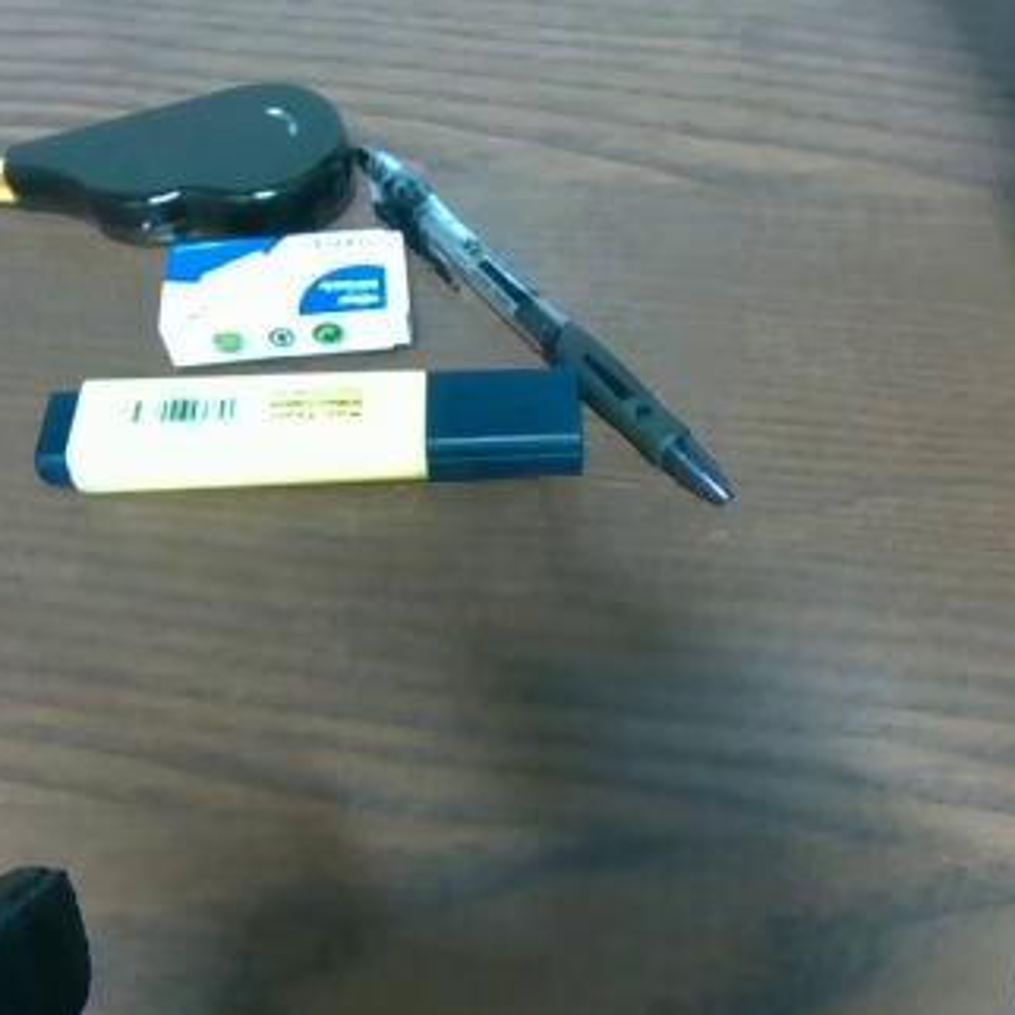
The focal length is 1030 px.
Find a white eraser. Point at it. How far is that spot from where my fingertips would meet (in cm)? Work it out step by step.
Where the fingertips would meet: at (537, 928), depth ≈ 9.5 cm
White eraser: at (269, 297), depth ≈ 23.3 cm
Ahead = object depth − fingertip depth = 23.3 − 9.5 = 13.8 cm
Right of the fingertips ≈ -6.2 cm
Down from the fingertips ≈ -9.5 cm
Distance = √(ahead² + right² + down²) = √(13.8² + (-6.2)² + (-9.5)²) = 17.9 cm
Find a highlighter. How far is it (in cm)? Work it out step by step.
Pixel: (212, 433)
Opposite edges: (41, 437), (580, 421)
Size in pixels = √((580 − 41)² + (437 − 421)²) = 539 px
Physical size ≈ 11.4 cm
Depth = focal length × physical size / size in pixels = 1030 × 11.4 / 539 = 21.8 cm
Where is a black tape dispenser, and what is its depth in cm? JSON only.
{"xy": [219, 165], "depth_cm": 25.3}
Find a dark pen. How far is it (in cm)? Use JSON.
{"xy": [408, 203], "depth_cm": 26.0}
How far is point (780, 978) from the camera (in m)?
0.18
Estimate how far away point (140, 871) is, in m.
0.18
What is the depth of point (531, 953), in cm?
17.8
